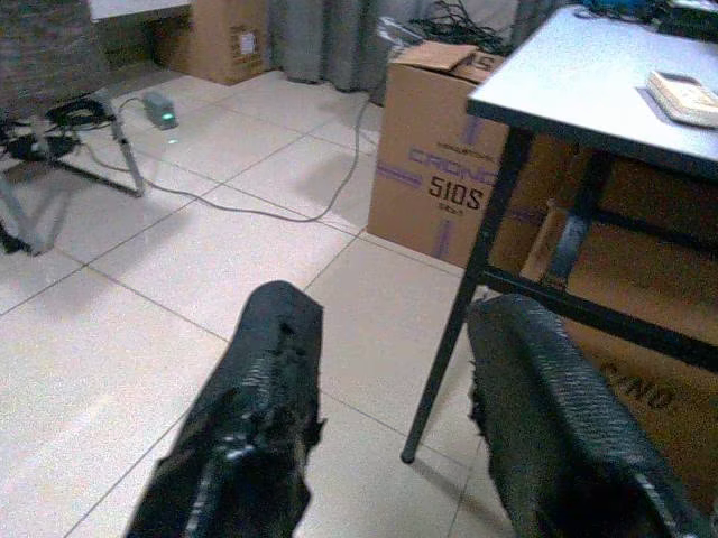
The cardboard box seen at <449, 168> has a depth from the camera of 116.6 cm.
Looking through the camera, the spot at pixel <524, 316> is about 7.8 cm away.
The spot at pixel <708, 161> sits 37.7 cm from the camera.
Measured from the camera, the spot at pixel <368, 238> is 140.1 cm away.
